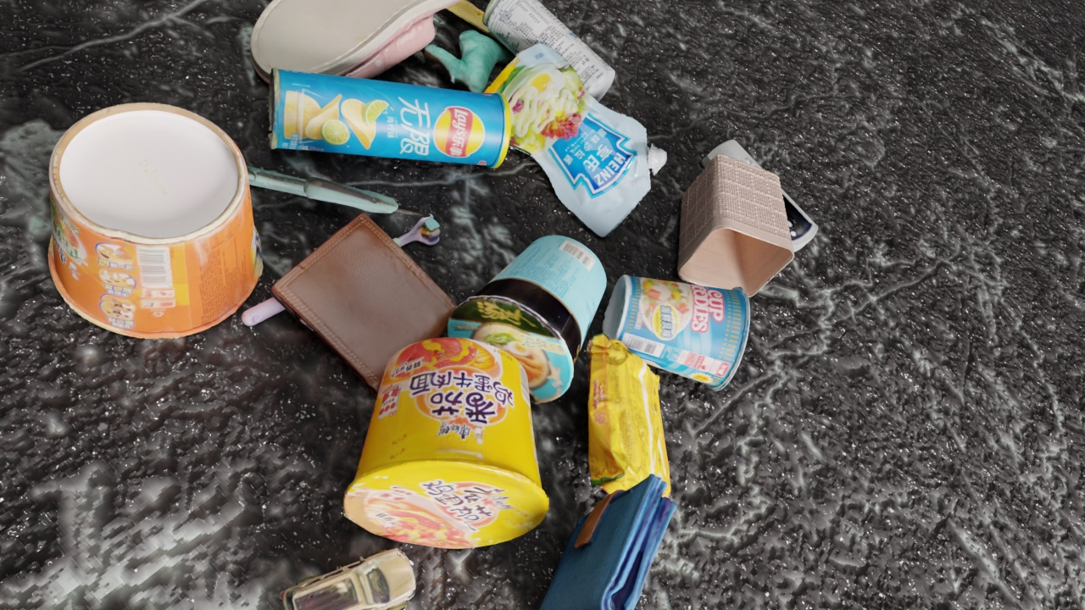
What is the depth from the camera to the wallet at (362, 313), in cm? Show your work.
Edge pixels: (334, 233), (437, 336)
Actual span parallel to the image plane: about 11.8 cm
Apparent span = sqrt((437 - 334)^2 + (336 - 233)^2) = 146 px
Focal length: about 780 px
Distance from the camera = focal length * actual span / apparent span = 780 * 11.8 / 146 = 63.0 cm
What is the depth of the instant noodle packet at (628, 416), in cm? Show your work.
Edge pixels: (605, 336), (607, 494)
Actual span parallel to the image plane: about 13.0 cm
Apparent span = sqrt((607 - 605)^2 + (494 - 336)^2) = 158 px
Distance from the camera = focal length * actual span / apparent span = 780 * 13.0 / 158 = 64.2 cm
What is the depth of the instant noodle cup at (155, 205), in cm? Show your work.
Edge pixels: (155, 102), (155, 337)
Actual span parallel to the image plane: about 17.1 cm
Apparent span = 337 - 102 = 235 px
Distance from the camera = focal length * actual span / apparent span = 780 * 17.1 / 235 = 56.8 cm
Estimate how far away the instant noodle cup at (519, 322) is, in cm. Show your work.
Edge pixels: (588, 247), (508, 352)
Actual span parallel to the image plane: about 11.2 cm
Apparent span = sqrt((588 - 508)^2 + (352 - 247)^2) = 132 px
Distance from the camera = focal length * actual span / apparent span = 780 * 11.2 / 132 = 66.2 cm
